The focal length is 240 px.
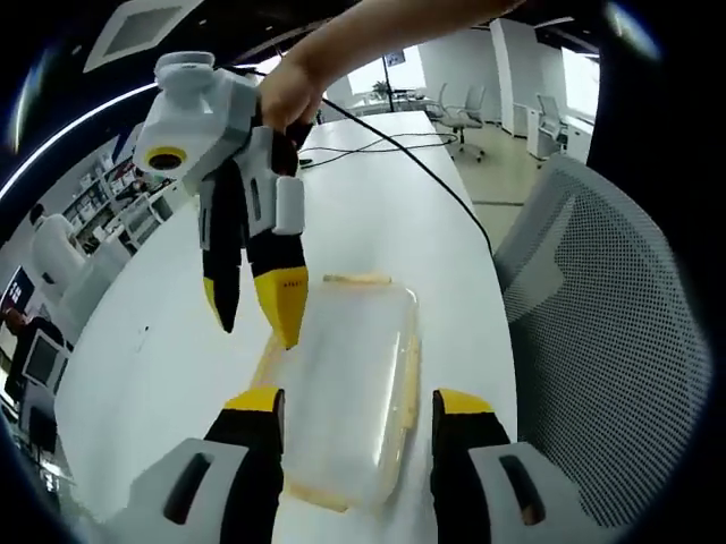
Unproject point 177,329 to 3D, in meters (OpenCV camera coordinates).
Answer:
(-0.307, 0.083, 0.314)

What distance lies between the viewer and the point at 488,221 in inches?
69.13

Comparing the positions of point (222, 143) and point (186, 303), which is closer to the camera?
point (222, 143)

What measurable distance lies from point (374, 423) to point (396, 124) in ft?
4.248

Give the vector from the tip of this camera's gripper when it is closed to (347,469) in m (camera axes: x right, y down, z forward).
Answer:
(-0.007, 0.111, 0.033)

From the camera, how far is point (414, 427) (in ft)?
0.575

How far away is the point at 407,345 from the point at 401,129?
1039mm

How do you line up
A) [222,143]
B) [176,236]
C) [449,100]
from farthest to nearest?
[449,100], [176,236], [222,143]

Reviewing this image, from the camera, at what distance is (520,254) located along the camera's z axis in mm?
258

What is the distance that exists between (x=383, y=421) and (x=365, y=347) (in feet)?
0.265

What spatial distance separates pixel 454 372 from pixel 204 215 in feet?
0.854

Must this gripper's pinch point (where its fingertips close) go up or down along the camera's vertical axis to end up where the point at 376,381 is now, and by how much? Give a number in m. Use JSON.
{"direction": "down", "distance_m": 0.046}

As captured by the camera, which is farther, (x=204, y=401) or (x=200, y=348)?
(x=200, y=348)

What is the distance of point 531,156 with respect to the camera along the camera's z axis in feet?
8.814

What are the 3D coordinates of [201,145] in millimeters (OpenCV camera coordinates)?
(-86, -73, 94)

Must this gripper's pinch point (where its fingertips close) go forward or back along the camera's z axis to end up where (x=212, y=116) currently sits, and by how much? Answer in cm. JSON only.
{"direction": "back", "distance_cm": 4.1}

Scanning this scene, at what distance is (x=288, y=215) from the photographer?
0.109 m

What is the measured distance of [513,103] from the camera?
2796mm

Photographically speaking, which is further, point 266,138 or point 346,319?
point 346,319

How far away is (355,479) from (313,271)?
0.272 meters

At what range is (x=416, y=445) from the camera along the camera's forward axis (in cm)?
16.3

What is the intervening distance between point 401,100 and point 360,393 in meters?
3.442

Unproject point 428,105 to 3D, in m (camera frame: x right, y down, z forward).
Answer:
(0.968, -2.435, 2.595)

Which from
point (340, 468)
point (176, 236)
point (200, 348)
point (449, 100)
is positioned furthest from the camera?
point (449, 100)

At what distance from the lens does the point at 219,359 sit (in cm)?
26.0

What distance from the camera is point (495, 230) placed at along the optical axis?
1663mm

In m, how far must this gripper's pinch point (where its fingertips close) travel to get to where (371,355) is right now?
0.115
